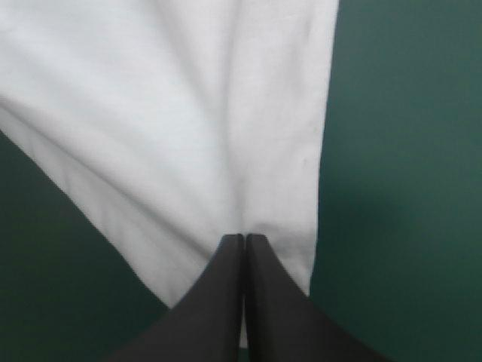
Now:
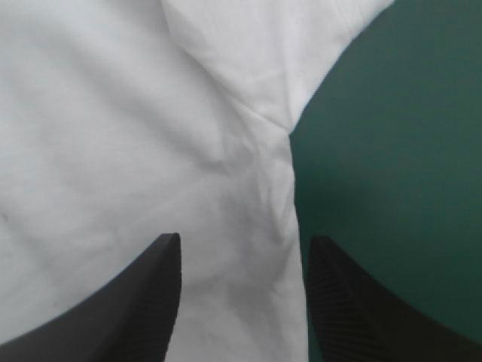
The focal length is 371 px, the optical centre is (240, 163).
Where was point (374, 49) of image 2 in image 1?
out of view
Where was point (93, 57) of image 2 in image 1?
out of view
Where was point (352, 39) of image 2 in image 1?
out of view
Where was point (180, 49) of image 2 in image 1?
out of view
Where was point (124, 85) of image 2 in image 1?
out of view
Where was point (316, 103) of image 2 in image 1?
out of view
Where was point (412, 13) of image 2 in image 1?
out of view
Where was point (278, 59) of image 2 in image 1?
out of view
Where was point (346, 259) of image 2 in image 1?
on the gripper
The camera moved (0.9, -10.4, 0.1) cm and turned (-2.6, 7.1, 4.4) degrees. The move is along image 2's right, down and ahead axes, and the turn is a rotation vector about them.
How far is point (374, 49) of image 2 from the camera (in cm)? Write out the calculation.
Match in image 1: out of view, so can't triangulate
Depth by eye ≈ 14.5 cm
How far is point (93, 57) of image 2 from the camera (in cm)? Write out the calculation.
Match in image 1: out of view, so can't triangulate
Depth by eye ≈ 14.1 cm
